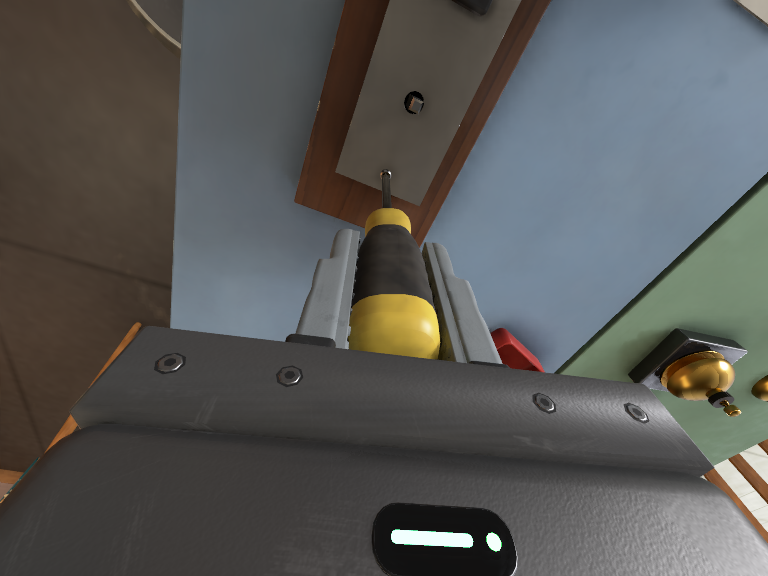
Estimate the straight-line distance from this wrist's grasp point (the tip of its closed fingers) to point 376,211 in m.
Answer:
0.03

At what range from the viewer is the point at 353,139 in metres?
0.25

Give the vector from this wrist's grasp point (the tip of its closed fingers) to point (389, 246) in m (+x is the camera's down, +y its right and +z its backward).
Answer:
(0.000, 0.000, 0.026)

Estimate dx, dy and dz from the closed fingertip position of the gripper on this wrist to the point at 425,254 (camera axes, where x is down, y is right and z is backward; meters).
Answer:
(0.001, 0.016, 0.011)

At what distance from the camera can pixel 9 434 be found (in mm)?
2091

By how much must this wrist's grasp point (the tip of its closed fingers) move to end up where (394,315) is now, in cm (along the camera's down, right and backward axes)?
(2.4, 0.1, 6.0)

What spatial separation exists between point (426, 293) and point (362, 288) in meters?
0.02

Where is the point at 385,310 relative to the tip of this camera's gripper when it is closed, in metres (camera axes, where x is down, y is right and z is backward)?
(0.022, -0.002, 0.059)

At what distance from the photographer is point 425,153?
257 mm

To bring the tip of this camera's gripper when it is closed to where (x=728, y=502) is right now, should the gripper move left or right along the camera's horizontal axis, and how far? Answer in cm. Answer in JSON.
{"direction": "right", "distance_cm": 5.5}

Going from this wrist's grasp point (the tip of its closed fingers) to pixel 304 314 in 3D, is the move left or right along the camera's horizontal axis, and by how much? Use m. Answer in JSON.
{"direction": "left", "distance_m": 0.025}

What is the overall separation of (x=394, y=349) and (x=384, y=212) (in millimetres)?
91

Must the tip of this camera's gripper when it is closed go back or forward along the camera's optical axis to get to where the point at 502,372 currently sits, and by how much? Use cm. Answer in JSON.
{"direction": "back", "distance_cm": 8.3}

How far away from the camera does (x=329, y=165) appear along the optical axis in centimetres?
29.8

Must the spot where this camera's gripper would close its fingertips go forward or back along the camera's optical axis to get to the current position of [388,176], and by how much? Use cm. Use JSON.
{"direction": "forward", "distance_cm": 10.6}

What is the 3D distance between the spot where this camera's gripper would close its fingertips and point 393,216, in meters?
0.02

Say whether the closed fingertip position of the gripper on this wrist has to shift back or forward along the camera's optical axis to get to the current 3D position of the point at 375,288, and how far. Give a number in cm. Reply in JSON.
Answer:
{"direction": "back", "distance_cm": 4.9}

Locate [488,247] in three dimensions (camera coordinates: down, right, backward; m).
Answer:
(-0.051, 0.131, -0.399)

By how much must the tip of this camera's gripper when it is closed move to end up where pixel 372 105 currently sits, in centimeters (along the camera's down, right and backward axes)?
(-12.0, -1.1, -8.5)
